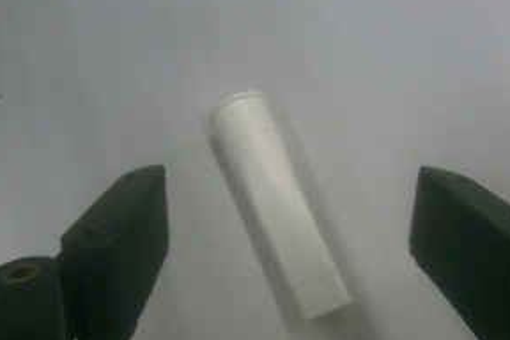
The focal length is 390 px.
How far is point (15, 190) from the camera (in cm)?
17.9
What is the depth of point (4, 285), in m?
0.06
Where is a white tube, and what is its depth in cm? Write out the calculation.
Pixel: (248, 135)
Edges: (232, 98), (324, 313)
Size in pixels = √((324 − 232)² + (313 − 98)²) = 234 px
True size ≈ 8.8 cm
Depth = focal length × true size / size in pixels = 390 × 8.8 / 234 = 14.7 cm
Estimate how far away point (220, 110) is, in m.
0.16
